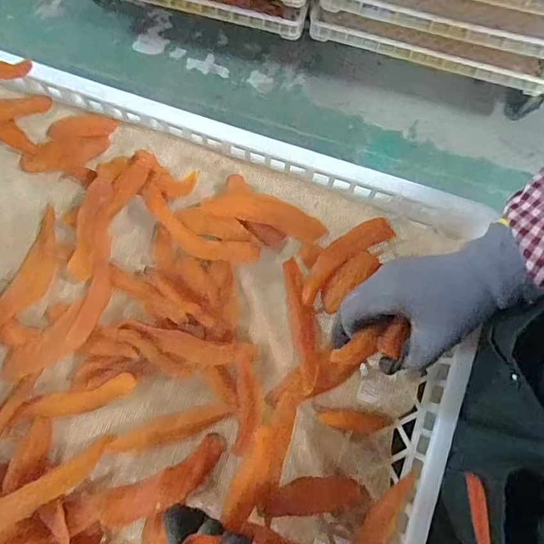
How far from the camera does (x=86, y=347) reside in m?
0.441

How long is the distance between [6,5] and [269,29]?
719 mm

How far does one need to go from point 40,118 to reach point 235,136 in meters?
0.213

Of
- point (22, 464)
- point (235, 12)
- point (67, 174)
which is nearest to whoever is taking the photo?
point (22, 464)

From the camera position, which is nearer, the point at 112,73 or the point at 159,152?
the point at 159,152

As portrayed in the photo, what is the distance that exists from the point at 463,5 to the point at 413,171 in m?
0.439

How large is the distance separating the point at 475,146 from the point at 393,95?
0.932ft

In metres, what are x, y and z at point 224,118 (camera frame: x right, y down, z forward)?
(-0.140, -0.454, 1.344)

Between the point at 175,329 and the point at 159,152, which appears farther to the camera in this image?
the point at 159,152

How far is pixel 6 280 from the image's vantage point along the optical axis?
0.460m

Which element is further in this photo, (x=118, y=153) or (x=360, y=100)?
(x=360, y=100)

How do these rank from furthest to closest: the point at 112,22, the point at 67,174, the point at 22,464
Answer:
the point at 112,22 → the point at 67,174 → the point at 22,464

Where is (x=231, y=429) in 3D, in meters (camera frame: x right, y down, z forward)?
(-0.040, 0.154, 0.446)

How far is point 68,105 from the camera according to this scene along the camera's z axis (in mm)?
499

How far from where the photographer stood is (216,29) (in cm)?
134.7

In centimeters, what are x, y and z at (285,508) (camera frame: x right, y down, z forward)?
(1.2, 19.8, 38.2)

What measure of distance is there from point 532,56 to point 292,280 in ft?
3.312

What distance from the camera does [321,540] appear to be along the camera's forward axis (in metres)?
0.428

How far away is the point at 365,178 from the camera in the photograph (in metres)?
0.465

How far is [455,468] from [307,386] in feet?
0.447

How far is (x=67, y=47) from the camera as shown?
4.276ft

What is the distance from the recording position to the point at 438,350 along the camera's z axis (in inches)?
14.11

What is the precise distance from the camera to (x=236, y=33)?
1.347 meters
